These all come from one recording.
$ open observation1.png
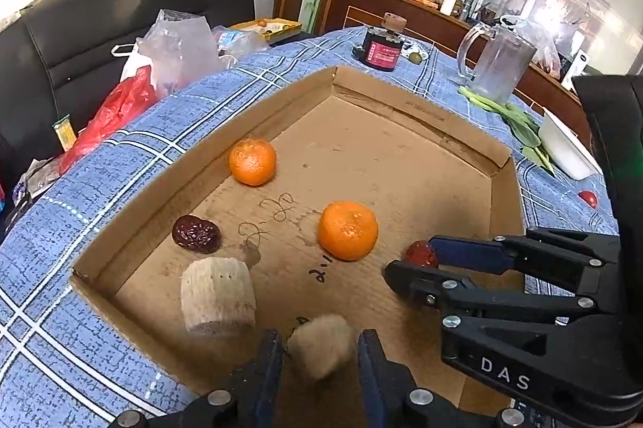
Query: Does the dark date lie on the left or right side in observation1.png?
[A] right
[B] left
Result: [B]
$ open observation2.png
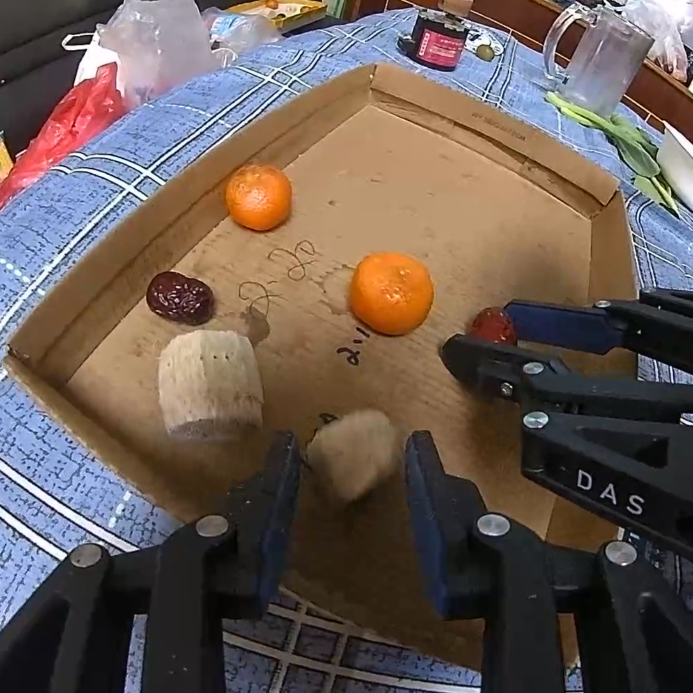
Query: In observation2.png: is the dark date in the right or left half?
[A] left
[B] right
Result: [A]
